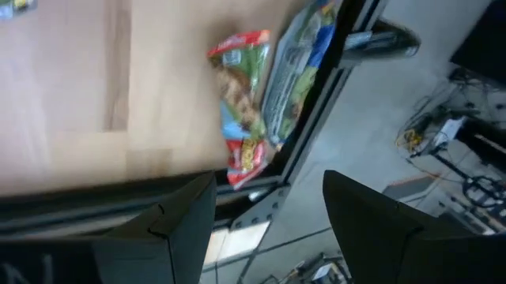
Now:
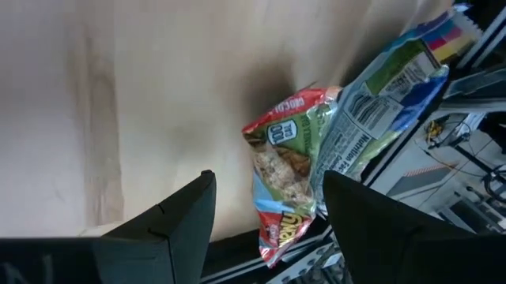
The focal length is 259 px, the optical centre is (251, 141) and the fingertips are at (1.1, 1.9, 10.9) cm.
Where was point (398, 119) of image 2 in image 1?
[313, 57]
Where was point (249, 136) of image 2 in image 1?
[211, 59]
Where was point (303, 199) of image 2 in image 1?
[252, 114]
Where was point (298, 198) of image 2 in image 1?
[248, 112]
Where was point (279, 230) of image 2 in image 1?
[241, 153]
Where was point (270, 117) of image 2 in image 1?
[224, 49]
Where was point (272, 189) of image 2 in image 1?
[231, 106]
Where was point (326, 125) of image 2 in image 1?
[262, 61]
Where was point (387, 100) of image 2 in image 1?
[304, 47]
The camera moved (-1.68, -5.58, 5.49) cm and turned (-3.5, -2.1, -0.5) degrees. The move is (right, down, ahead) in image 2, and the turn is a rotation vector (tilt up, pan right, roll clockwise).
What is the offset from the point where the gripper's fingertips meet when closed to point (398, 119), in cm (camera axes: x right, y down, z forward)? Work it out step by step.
Match in image 1: (313, 57)
Lens distortion: small
Corrected for the turn = (313, 57) rotated by (3.5, 2.1, 0.5) degrees = (325, 39)
Parallax in y = 39 − 119 = -80 px
Pixels from centre = 39 − 141 = -102 px
Depth = (focal length × move down − pixels from centre × move ahead) ÷ parallax = (259 × (-5.58) − (-102) × 5.49) ÷ (-80) = (-1445.22 − (-559.98)) ÷ (-80) = -885.24 ÷ (-80) = 11.1 cm
Right of the camera = (x − centre x) × depth ÷ focal length = (398 − 251) × 11.1 ÷ 259 = 6.3 cm
Down from the camera = (y − centre y) × depth ÷ focal length = (119 − 141) × 11.1 ÷ 259 = -0.9 cm
From the fingertips = (right, down, depth) − fingertips = (6.3, -0.9, 11.1) − (1.1, 1.9, 10.9) = (5.2, -2.8, 0.2) cm
Between the fingers? no
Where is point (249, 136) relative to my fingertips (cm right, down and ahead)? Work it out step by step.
Match in image 1: (211, 59)
Lens distortion: small
Corrected for the turn = (211, 59) rotated by (3.5, 2.1, 0.5) degrees = (221, 41)
Parallax in y = 41 − 136 = -95 px
Pixels from centre = 41 − 141 = -100 px
Depth = (focal length × move down − pixels from centre × move ahead) ÷ parallax = (259 × (-5.58) − (-100) × 5.49) ÷ (-95) = (-1445.22 − (-549)) ÷ (-95) = -896.22 ÷ (-95) = 9.4 cm
Right of the camera = (x − centre x) × depth ÷ focal length = (249 − 251) × 9.4 ÷ 259 = -0.1 cm
Down from the camera = (y − centre y) × depth ÷ focal length = (136 − 141) × 9.4 ÷ 259 = -0.2 cm
From the fingertips = (right, down, depth) − fingertips = (-0.1, -0.2, 9.4) − (1.1, 1.9, 10.9) = (-1.2, -2.1, -1.5) cm
Between the fingers? no
